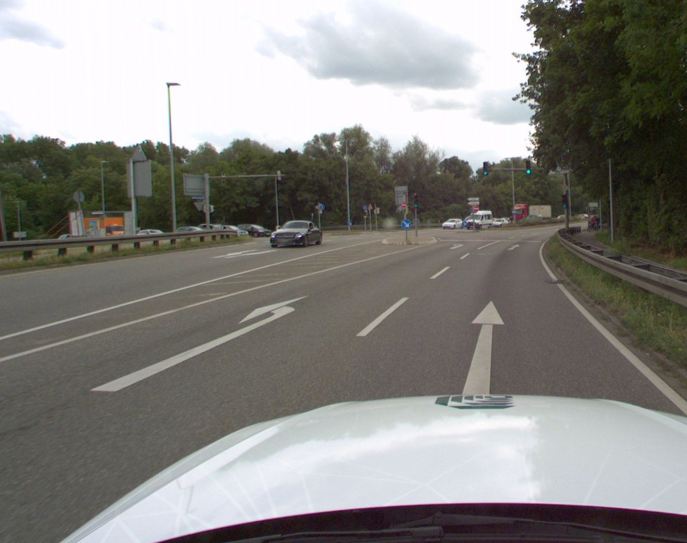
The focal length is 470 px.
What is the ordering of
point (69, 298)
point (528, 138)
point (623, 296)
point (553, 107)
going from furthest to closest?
point (528, 138) > point (553, 107) > point (69, 298) > point (623, 296)

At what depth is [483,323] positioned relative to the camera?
6723 mm

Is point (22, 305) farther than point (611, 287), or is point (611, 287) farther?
point (22, 305)

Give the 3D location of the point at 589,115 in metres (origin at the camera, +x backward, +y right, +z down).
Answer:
(-12.32, 7.17, -4.50)

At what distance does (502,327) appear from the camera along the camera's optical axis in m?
6.40

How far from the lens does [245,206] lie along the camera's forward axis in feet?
247

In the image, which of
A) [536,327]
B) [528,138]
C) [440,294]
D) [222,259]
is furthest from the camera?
[528,138]

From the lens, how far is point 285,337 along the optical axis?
642 centimetres

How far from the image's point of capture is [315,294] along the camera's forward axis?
389 inches

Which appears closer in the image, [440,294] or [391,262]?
[440,294]

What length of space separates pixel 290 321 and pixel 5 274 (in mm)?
11130

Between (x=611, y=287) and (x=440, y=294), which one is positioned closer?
(x=611, y=287)

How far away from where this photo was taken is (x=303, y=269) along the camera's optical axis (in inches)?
612

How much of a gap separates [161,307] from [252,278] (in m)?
4.34

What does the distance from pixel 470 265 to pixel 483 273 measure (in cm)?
268

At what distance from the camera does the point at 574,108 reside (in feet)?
40.0

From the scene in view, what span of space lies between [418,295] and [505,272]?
468 centimetres

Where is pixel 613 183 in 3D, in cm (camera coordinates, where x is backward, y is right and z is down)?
(-2560, 1636, -514)

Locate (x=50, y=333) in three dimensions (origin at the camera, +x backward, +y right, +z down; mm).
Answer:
(-7451, -3595, 723)

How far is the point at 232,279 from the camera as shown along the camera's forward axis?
13288 millimetres

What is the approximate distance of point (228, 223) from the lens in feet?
280

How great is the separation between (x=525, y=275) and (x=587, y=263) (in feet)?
5.70

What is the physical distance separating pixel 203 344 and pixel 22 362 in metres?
1.62
